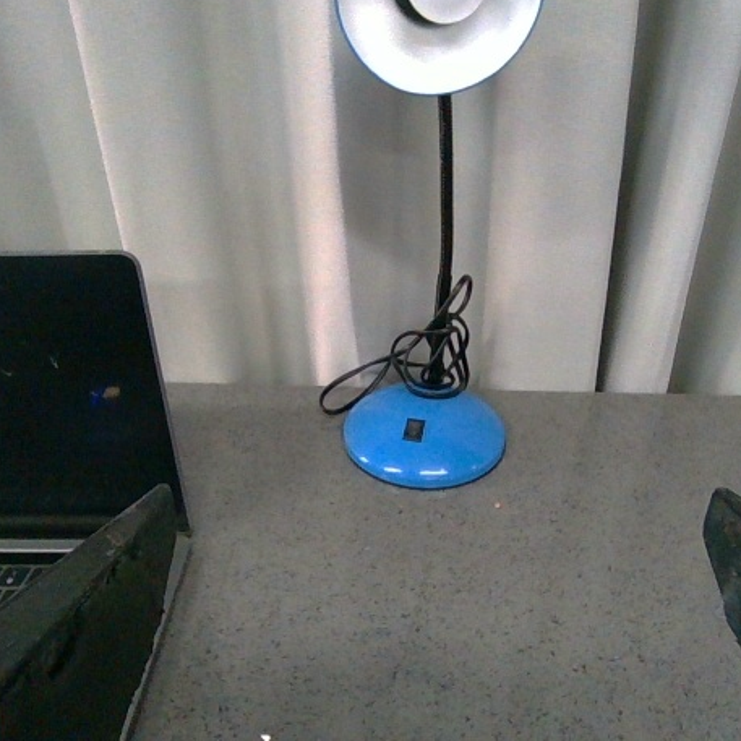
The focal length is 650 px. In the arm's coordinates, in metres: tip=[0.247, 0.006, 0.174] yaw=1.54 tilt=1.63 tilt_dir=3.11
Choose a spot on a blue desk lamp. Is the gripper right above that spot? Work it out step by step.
Blue desk lamp: pixel (427, 432)
Where the gripper would land: below the image
Offset right in the image ≈ 0.028 m
Offset up in the image ≈ 0.362 m
Image right, in the arm's axes = (cos(yaw), sin(yaw)) = (cos(1.54), sin(1.54)) = (0.031, 1.000)
Image up, in the arm's axes = (-sin(yaw), cos(yaw)) = (-1.000, 0.031)
Move = offset right × image right + offset up × image up = 0.028 × (0.031, 1.000) + 0.362 × (-1.000, 0.031) = (-0.361, 0.039) m
New position = tip + move = (0.247, 0.006) + (-0.361, 0.039) = (-0.114, 0.045) m
Length of the move = √((-0.361)² + 0.039²) = 0.363 m
Lined up (within 0.02 m)? 0.363 ≥ 0.02, so no
